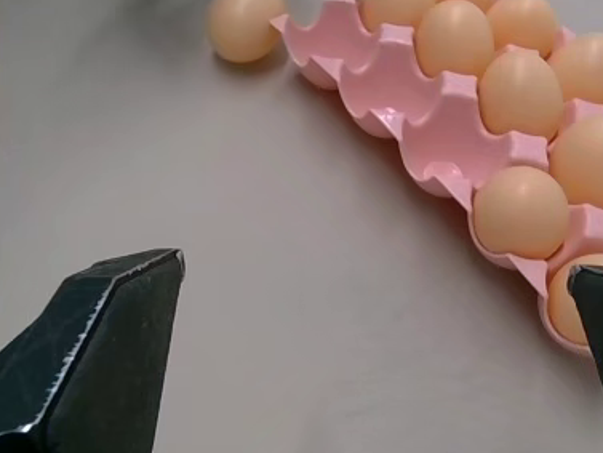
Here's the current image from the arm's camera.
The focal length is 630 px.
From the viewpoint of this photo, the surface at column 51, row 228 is 26.9 centimetres away.
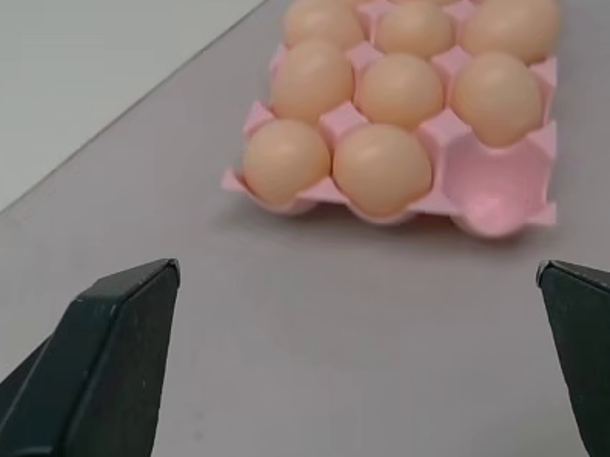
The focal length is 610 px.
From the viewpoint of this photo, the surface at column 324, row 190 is 24.5 centimetres away.
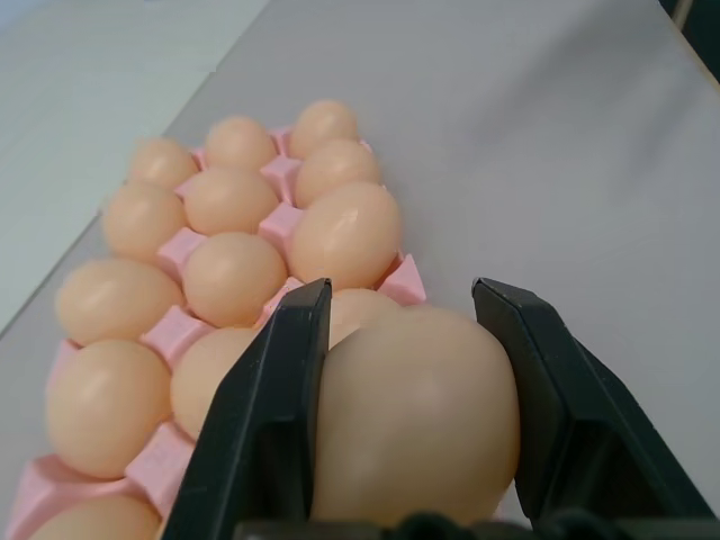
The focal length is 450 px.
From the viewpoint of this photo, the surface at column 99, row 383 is 13.3 centimetres away.
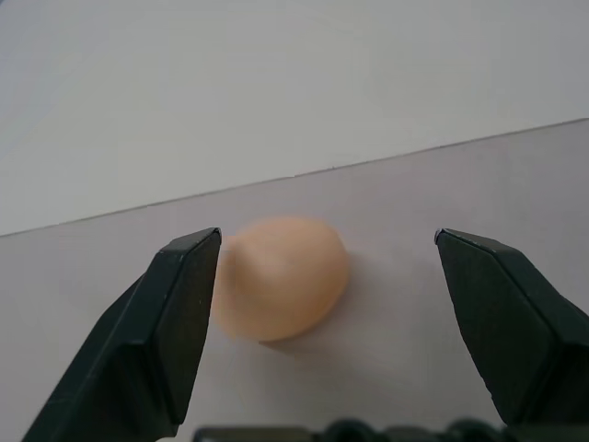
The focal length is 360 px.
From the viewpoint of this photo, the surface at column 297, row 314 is 10.4 centimetres away.
